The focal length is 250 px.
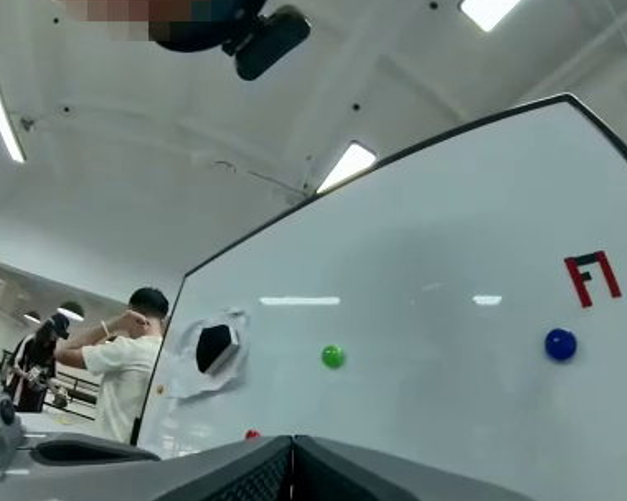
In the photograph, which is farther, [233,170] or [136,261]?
[136,261]

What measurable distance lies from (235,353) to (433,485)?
46.6 cm

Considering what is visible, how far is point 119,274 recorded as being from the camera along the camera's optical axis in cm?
288.9

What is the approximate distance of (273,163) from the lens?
2.891 m

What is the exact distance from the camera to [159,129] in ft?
8.404

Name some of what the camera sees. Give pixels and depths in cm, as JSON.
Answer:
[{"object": "green magnet", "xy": [332, 358], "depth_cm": 30.5}]

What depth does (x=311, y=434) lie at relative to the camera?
0.262 m

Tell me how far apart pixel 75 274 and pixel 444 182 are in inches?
159.34

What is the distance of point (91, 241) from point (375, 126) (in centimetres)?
384.9

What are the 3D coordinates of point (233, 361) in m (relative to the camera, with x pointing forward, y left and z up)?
(0.433, 0.156, -0.212)

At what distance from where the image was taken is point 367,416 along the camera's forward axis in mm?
240

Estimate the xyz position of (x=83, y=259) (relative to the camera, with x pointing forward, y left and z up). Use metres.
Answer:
(2.692, 3.153, 0.054)

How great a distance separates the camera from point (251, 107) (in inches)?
94.83

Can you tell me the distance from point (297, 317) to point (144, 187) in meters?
3.665

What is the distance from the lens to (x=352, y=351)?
0.304m

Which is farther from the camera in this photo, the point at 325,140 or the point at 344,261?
the point at 325,140

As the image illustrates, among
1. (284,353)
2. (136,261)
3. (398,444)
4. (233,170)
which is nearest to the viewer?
(398,444)

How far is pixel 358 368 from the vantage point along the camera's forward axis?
28.4cm
